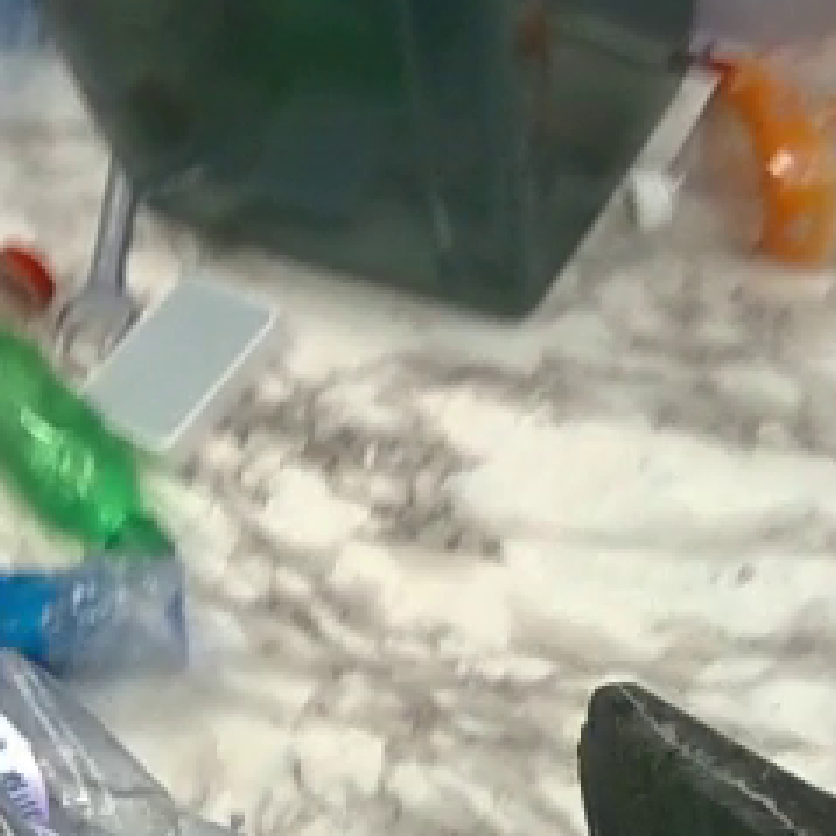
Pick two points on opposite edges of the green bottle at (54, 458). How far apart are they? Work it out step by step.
Real span ≈ 5.1 cm
Edges: (21, 492), (95, 418)
Span in the image = √((95 - 21)² + (492 - 418)²) = 105 px
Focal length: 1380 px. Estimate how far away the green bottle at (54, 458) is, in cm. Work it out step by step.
Distance = focal length · real span / span in the image = 1380 · 5.1 / 105 = 67.0 cm
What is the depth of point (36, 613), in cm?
59.7
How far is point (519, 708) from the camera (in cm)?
58.6
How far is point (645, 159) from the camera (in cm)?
74.0
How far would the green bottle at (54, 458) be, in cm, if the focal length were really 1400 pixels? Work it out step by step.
Distance = focal length · real span / span in the image = 1400 · 5.1 / 105 = 68.0 cm
